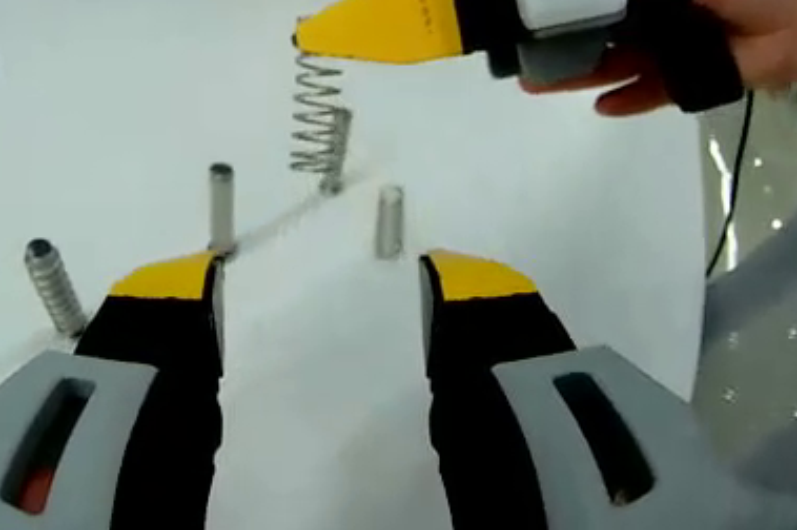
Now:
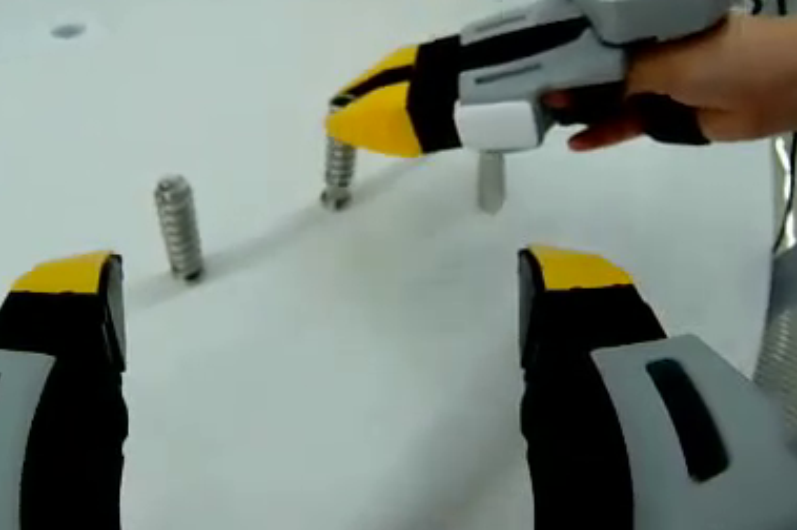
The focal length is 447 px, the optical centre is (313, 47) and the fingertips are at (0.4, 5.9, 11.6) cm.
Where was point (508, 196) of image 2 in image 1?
[407, 241]
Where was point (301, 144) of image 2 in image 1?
[188, 191]
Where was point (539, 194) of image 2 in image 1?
[445, 229]
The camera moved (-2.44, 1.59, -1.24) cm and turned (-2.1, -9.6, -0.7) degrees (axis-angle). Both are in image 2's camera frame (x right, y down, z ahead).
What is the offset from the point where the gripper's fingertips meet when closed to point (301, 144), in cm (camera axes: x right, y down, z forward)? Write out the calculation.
Same point in image 1: (188, 191)
Lens distortion: too large to triangulate
Estimated depth ≈ 29.0 cm
Right of the camera = (x − centre x) × depth / focal length = (301 − 313) × 29.0 / 447 = -0.8 cm
Down from the camera = (y − centre y) × depth / focal length = (144 − 47) × 29.0 / 447 = 6.3 cm
From the fingertips = (right, down, depth) − fingertips = (-0.8, 6.3, 29.0) − (0.4, 5.9, 11.6) = (-1.2, 0.4, 17.4) cm
Is that point where the fingertips would close? no
